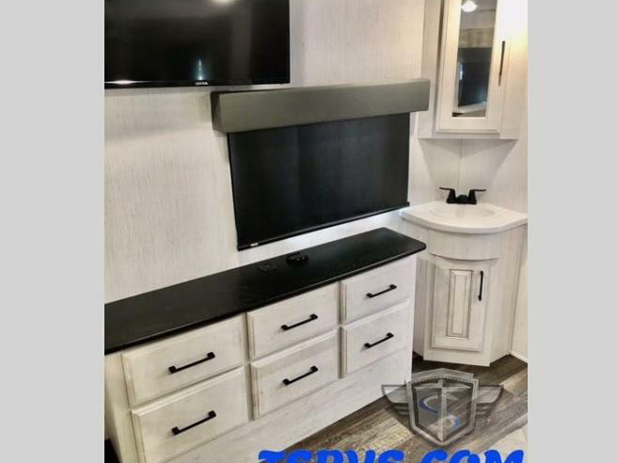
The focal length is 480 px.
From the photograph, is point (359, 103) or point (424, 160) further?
point (424, 160)

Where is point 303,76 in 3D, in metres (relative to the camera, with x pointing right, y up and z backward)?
(-0.02, 0.71, -2.18)

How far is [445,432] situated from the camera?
237cm

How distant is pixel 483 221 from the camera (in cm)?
256

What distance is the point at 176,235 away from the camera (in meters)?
2.04

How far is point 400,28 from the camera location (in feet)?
7.86

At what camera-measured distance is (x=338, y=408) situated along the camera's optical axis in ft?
7.91

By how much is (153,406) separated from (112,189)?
826mm

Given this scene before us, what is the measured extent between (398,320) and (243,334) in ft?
2.86

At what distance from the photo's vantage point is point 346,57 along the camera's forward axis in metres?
2.28

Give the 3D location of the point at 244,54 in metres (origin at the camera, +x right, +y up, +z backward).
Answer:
(-0.26, 0.71, -1.89)

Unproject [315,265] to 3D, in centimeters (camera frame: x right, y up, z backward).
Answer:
(3, -16, -227)

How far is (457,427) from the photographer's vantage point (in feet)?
7.88

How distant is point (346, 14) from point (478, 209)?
1.31m

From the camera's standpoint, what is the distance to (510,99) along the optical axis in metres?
2.46

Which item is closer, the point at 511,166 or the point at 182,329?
the point at 182,329

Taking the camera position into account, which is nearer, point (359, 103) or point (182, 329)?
point (182, 329)

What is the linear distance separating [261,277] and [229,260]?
18 centimetres

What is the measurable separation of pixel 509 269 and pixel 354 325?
101 centimetres

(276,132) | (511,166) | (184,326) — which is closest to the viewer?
(184,326)

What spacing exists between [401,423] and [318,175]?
129cm

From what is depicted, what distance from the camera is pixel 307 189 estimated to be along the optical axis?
2320 millimetres

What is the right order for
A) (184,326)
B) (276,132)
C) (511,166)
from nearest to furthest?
1. (184,326)
2. (276,132)
3. (511,166)
